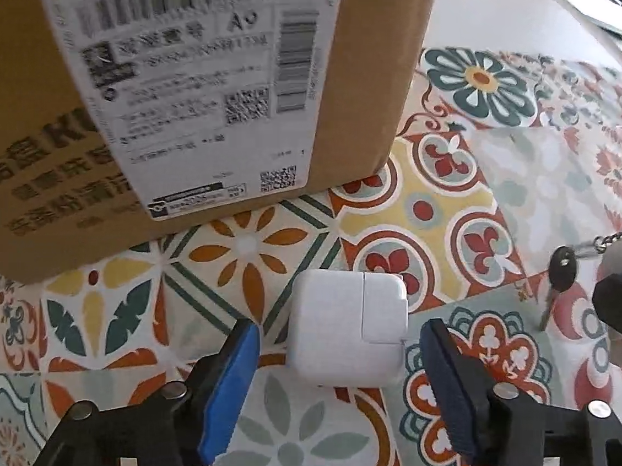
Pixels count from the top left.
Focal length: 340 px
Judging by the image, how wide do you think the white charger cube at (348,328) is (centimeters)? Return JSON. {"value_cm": 4.4}
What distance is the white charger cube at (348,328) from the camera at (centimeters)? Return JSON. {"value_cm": 11.9}
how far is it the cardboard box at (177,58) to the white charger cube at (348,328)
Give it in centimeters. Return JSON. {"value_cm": 10.4}
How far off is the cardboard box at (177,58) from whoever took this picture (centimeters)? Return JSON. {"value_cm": 7.4}
